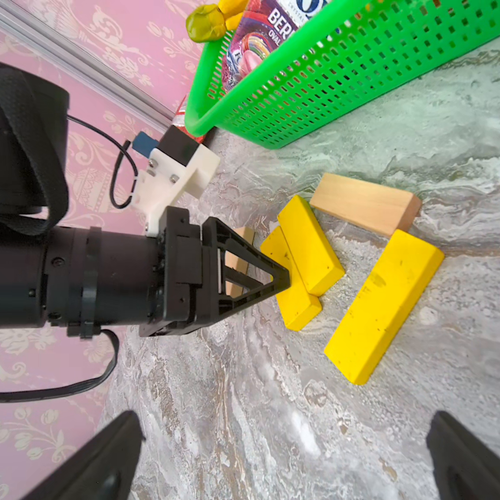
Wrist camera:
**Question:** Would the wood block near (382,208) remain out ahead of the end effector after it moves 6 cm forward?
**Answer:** Yes.

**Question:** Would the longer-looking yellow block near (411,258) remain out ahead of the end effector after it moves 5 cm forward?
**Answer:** Yes.

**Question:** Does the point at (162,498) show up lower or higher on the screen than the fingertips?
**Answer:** Lower.

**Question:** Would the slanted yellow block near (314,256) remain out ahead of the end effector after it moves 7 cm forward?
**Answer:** Yes.

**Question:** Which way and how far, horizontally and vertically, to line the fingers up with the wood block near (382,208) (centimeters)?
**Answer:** Right by 6.8 cm / up by 2.6 cm.

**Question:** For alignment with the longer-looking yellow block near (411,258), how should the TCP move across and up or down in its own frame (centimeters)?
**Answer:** Right by 7.6 cm / up by 1.0 cm.

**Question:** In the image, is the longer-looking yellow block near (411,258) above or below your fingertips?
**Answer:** Above.

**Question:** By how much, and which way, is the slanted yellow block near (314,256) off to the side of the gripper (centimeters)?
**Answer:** Right by 2.5 cm.

